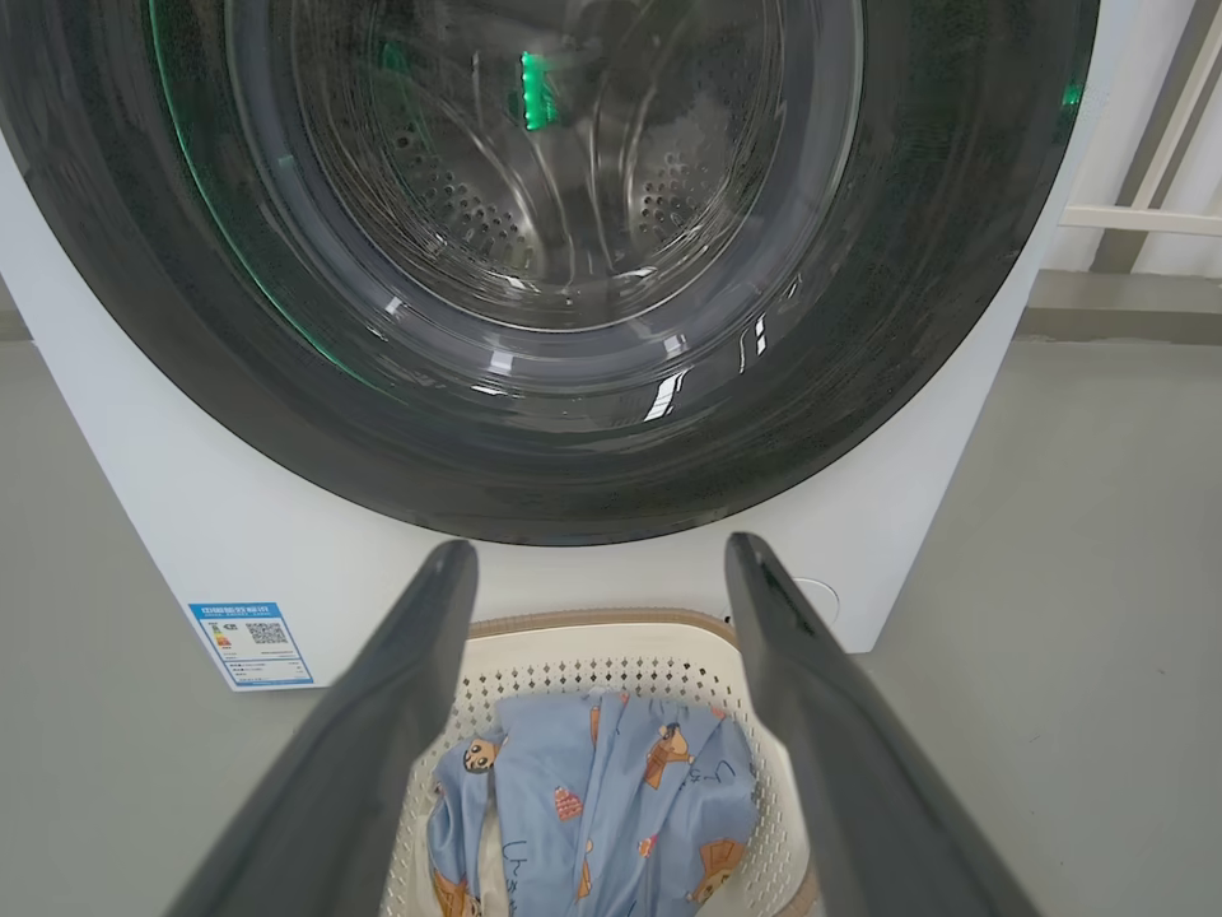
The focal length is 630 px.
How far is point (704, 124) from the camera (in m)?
0.34
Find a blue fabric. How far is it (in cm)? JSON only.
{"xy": [618, 768], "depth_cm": 40.7}
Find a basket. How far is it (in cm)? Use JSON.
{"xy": [657, 653], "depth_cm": 48.2}
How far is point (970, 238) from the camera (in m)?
0.31
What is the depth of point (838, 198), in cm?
31.9
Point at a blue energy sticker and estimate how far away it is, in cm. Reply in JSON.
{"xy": [245, 632], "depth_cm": 47.6}
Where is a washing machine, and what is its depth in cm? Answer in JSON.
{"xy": [539, 278], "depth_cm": 39.3}
